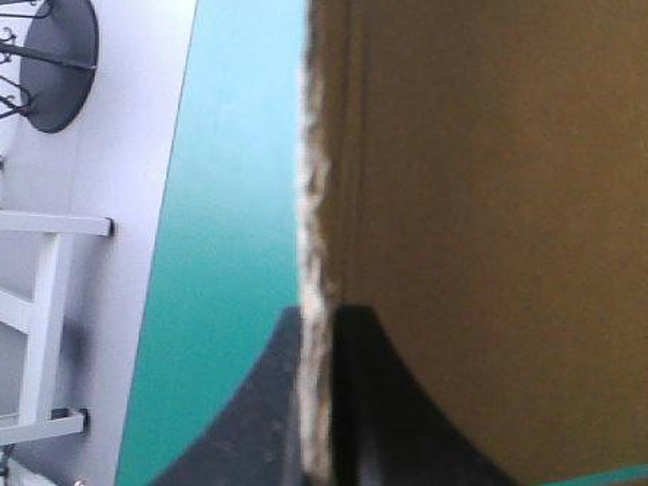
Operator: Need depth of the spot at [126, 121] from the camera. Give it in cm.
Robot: Depth: 242.3 centimeters.
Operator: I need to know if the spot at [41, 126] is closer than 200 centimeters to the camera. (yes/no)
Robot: no
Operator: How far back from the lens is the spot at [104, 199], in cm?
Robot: Its depth is about 250.9 centimeters.
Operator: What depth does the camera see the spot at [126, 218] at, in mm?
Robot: Looks like 2416 millimeters.
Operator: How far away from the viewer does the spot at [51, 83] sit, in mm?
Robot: Looks like 2750 millimeters.
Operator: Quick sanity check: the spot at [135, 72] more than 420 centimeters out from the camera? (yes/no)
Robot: no
